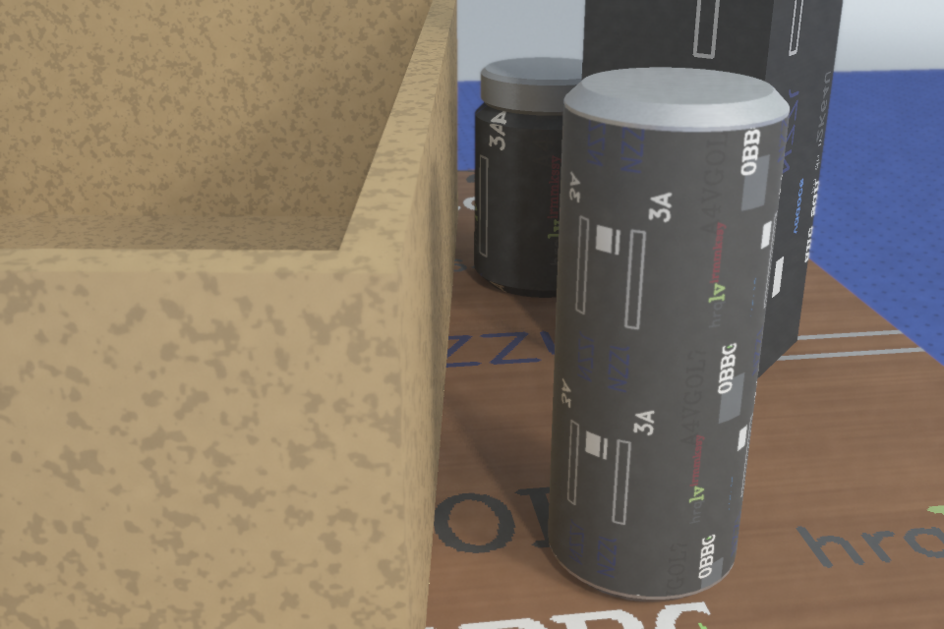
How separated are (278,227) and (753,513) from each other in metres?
0.323

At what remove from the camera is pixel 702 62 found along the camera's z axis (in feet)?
1.147

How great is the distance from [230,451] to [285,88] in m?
0.394

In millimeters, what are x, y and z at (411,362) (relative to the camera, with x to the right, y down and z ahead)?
(-12, 10, 215)

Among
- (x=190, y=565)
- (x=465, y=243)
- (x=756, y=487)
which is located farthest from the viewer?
(x=465, y=243)

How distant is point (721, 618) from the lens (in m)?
0.279

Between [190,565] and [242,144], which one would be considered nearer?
[190,565]

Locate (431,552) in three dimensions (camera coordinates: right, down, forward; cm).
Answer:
(-1.2, 6.8, 30.5)

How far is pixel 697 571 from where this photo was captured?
0.916ft

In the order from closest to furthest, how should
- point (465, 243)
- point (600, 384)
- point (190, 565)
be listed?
point (190, 565) → point (600, 384) → point (465, 243)

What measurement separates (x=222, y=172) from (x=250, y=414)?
0.407 meters

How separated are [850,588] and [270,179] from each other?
1.256 feet

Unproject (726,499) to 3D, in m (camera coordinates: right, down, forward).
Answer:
(0.066, 0.048, 0.276)

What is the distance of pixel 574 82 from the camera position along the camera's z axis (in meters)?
0.443

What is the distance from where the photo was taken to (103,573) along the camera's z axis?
20.2cm

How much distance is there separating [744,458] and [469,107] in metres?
4.184

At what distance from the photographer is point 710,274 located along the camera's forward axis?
0.802 feet

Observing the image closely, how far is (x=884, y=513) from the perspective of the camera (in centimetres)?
32.4

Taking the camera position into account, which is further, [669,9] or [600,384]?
[669,9]

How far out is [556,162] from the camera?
452mm

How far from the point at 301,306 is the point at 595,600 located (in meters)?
0.146

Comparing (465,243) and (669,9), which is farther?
(465,243)

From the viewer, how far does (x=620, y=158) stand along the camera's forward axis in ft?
0.781
